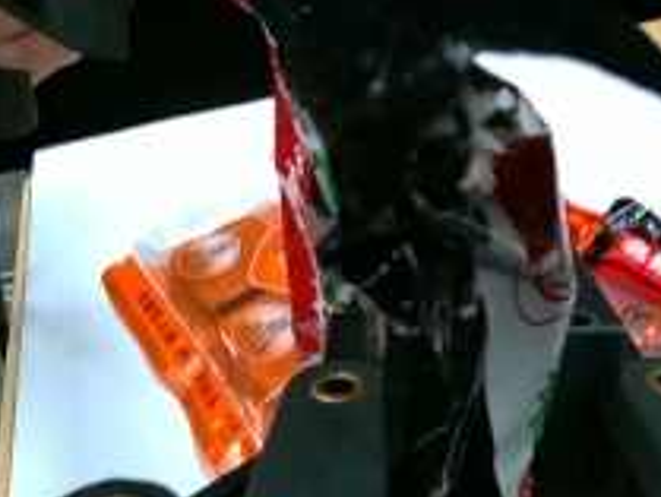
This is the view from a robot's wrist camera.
[INFO] estimated depth of the surface at <178, 191>: 473 millimeters.
[INFO] the surface at <630, 220> camera range: 377 millimeters.
[INFO] the surface at <109, 220> vs the surface at <498, 454> farther: The surface at <109, 220>.
[INFO] the surface at <30, 416> camera depth: 358 millimeters.
